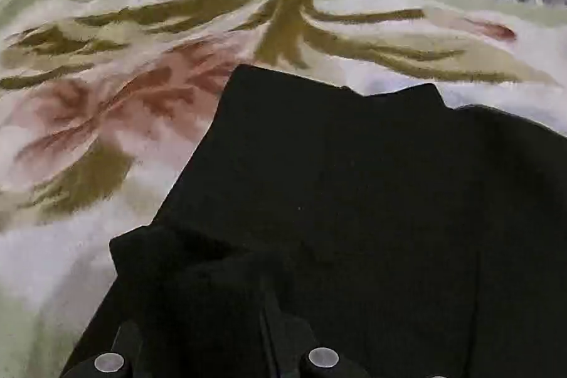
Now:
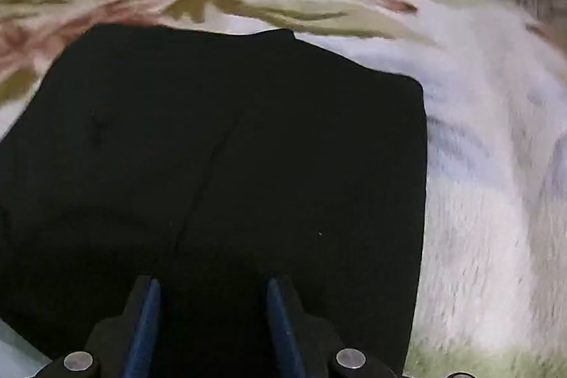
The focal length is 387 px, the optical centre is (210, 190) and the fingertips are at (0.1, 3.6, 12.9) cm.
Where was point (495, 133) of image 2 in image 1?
out of view
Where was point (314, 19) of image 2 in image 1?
[433, 59]
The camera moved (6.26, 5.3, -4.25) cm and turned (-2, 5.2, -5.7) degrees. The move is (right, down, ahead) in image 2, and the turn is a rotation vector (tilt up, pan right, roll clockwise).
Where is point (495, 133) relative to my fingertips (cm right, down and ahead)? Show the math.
In image 1: out of view, so can't triangulate
Depth ~ 18.8 cm
Right of the camera ~ 17.5 cm
Down from the camera ~ -3.5 cm
Offset = (right, down, depth) - fingertips = (17.5, -3.5, 18.8) - (0.1, 3.6, 12.9) = (17.4, -7.1, 5.9) cm
Between the fingers? no
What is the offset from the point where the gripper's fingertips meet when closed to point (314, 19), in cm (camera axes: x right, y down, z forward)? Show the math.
In image 1: (433, 59)
Lens distortion: too large to triangulate
Depth ~ 28.7 cm
Right of the camera ~ 8.6 cm
Down from the camera ~ -14.0 cm
Offset = (right, down, depth) - fingertips = (8.6, -14.0, 28.7) - (0.1, 3.6, 12.9) = (8.5, -17.6, 15.8) cm
Between the fingers? no
